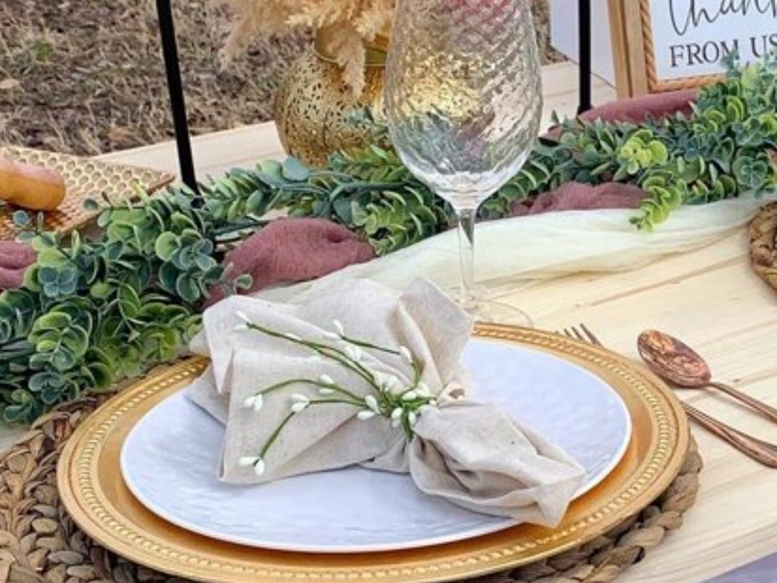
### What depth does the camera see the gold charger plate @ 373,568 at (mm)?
1189 mm

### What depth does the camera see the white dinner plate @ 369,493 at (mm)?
1246 mm

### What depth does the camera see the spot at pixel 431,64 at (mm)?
1389 mm

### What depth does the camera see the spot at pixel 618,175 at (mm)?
1710 mm

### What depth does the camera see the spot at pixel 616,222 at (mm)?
1644 mm

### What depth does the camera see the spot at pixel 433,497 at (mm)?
1241 mm

